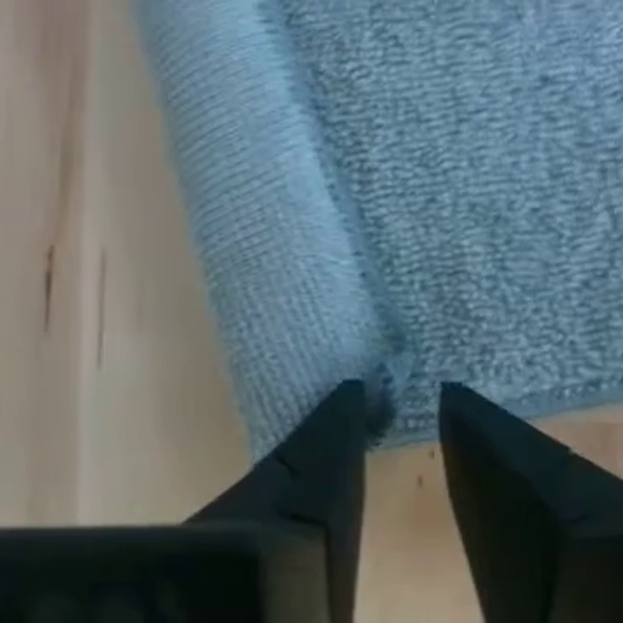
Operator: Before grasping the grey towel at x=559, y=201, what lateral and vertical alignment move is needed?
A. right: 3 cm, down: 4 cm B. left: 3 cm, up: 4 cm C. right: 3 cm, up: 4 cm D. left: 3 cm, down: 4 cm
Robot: C
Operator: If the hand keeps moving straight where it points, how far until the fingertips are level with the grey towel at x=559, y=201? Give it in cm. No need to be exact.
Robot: 2 cm
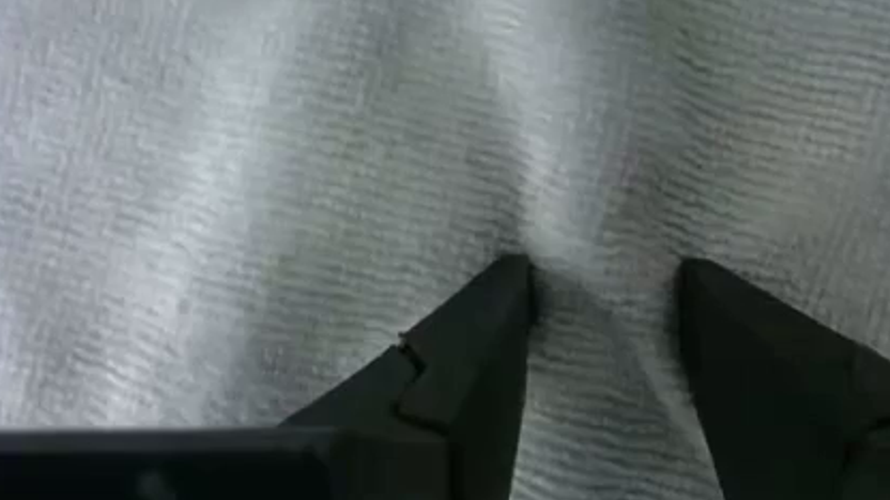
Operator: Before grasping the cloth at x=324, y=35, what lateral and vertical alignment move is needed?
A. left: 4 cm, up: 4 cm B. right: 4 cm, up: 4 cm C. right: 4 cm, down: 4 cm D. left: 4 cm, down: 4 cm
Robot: A
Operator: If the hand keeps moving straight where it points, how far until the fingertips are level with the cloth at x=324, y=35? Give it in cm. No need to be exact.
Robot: 1 cm
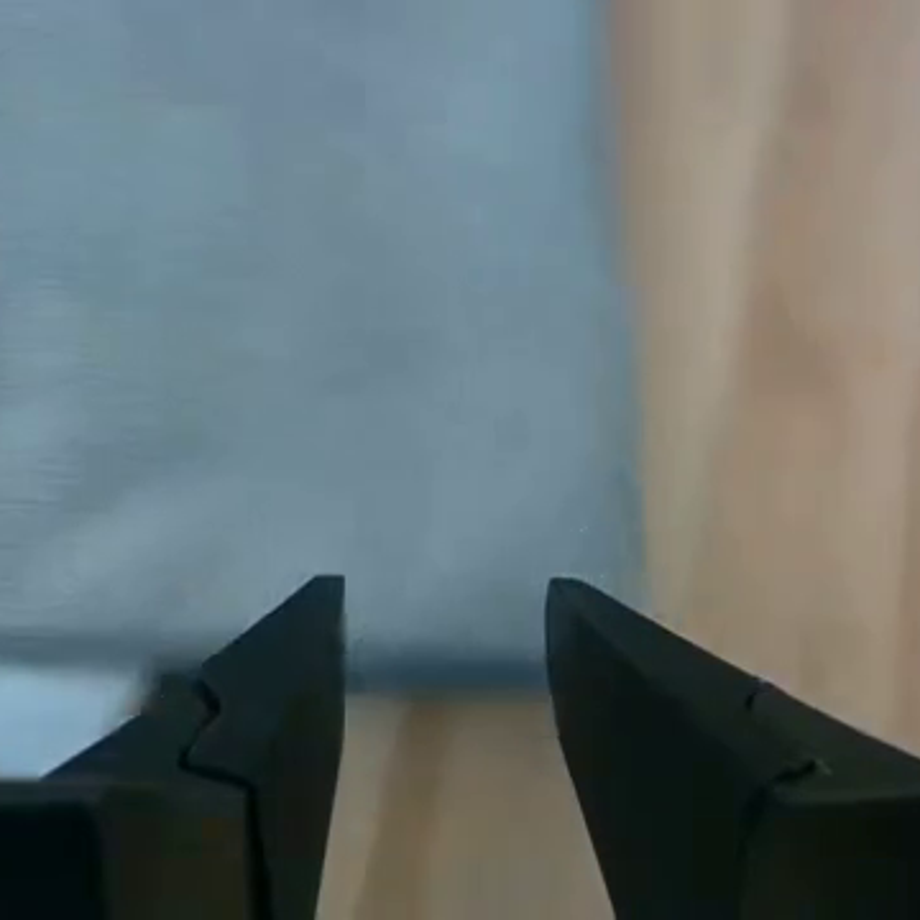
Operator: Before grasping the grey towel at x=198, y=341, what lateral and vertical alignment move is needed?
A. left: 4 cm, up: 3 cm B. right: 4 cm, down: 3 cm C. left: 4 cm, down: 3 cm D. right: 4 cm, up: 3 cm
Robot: A
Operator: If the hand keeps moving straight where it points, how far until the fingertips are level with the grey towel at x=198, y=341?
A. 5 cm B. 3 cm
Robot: A
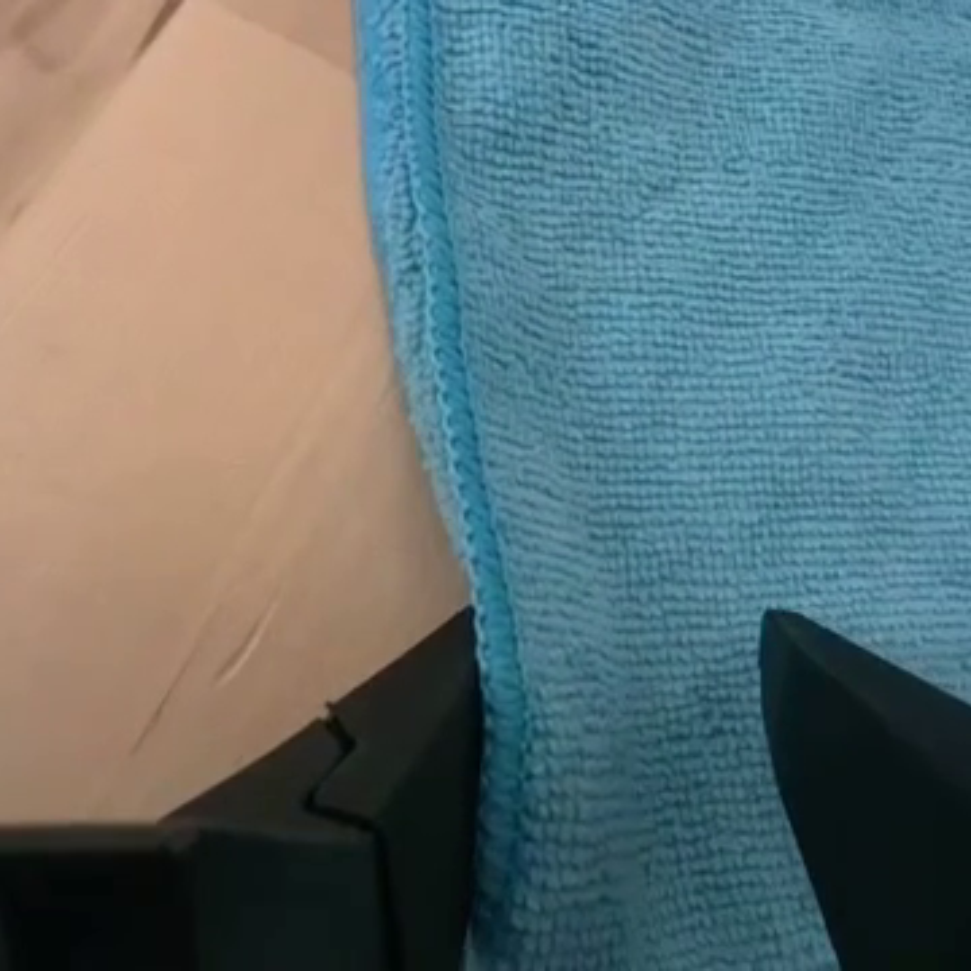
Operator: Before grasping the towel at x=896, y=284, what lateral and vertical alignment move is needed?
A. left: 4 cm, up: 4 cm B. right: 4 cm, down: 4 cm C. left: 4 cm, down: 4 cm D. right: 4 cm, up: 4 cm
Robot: D
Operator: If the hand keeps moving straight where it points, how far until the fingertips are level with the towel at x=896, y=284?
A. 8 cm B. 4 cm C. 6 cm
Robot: B
